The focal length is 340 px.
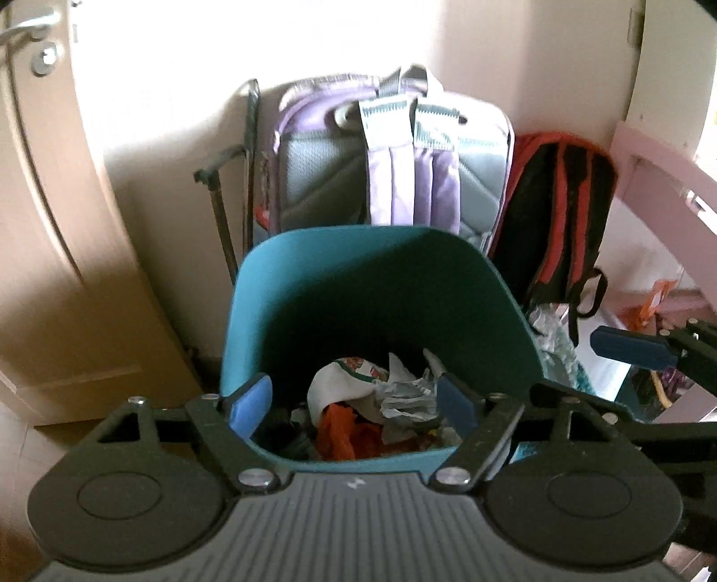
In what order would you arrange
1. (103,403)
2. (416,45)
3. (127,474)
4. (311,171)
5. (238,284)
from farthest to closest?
(103,403) → (416,45) → (311,171) → (238,284) → (127,474)

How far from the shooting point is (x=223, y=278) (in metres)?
0.697

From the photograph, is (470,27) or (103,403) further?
(103,403)

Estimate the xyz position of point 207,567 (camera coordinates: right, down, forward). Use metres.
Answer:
(-0.023, 0.041, 0.036)

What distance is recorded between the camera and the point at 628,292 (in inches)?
32.83

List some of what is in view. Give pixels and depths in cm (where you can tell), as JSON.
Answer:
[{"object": "pink shelf", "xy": [650, 179]}, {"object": "wooden door", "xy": [49, 179]}, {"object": "orange wrapper", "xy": [336, 430], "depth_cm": 28.9}, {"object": "teal trash bin", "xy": [314, 278], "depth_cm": 35.6}]

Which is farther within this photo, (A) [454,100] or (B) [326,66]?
(B) [326,66]

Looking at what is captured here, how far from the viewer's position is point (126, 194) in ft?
1.705

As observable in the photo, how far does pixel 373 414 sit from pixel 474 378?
4.32 inches

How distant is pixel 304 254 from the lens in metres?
0.332

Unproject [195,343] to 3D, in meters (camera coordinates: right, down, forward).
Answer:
(-0.434, 0.112, 0.840)

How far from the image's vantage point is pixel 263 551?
0.136 feet

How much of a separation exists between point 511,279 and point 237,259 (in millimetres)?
507

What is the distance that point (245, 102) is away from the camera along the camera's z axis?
451 mm

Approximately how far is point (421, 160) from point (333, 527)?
34.9 cm

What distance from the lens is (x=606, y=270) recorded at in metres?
0.763

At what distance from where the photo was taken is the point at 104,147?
44.1cm

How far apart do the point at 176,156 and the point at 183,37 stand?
219 millimetres
